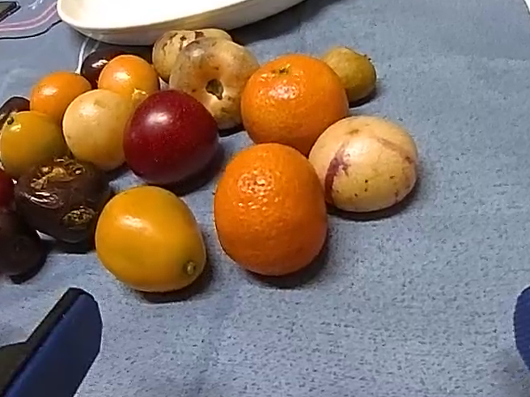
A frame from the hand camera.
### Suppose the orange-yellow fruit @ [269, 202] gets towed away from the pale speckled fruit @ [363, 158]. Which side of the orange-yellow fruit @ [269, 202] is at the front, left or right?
left

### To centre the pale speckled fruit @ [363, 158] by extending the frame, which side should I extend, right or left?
right

